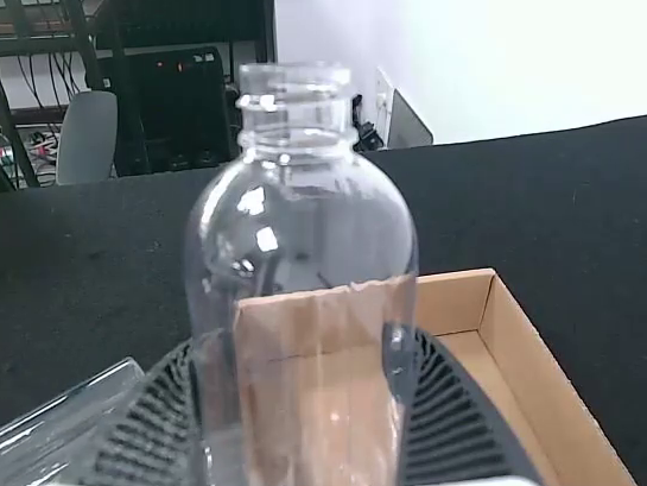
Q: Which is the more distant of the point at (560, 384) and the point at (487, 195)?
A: the point at (487, 195)
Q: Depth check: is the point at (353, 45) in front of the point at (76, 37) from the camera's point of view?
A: no
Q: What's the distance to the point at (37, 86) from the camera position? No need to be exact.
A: 1.60 m
